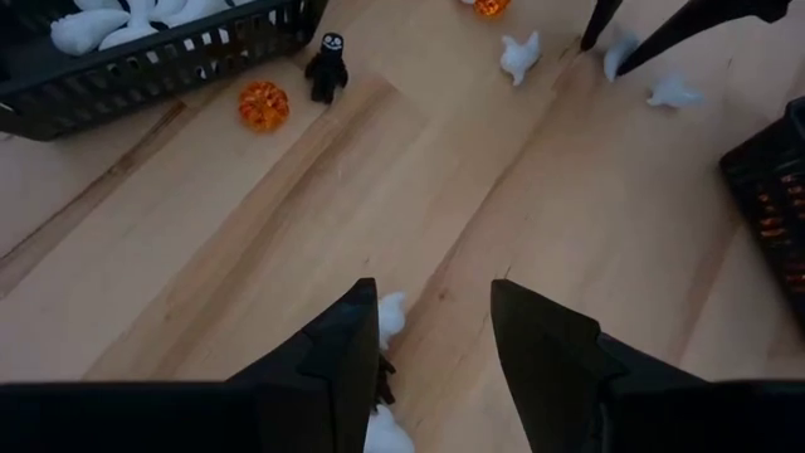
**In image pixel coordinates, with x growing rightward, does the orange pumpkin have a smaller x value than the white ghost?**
Yes.

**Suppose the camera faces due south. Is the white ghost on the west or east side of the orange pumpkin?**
West.

